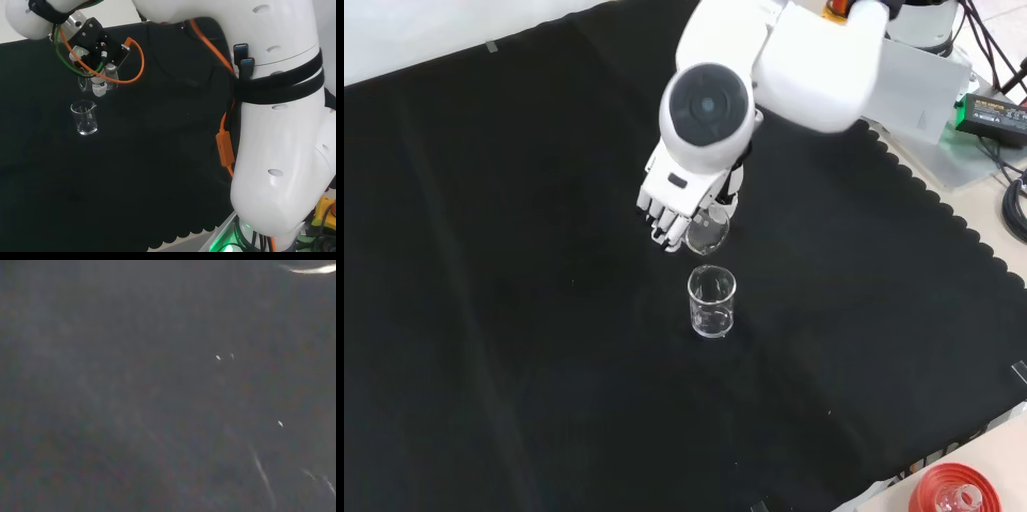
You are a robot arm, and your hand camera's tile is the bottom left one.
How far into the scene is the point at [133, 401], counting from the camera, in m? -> roughly 0.286 m
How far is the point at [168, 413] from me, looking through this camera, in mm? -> roughly 290 mm
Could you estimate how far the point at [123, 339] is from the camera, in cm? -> roughly 29.0 cm
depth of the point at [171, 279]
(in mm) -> roughly 304 mm
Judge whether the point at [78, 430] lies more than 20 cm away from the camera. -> yes
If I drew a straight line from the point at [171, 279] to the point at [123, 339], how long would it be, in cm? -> roughly 3.9 cm
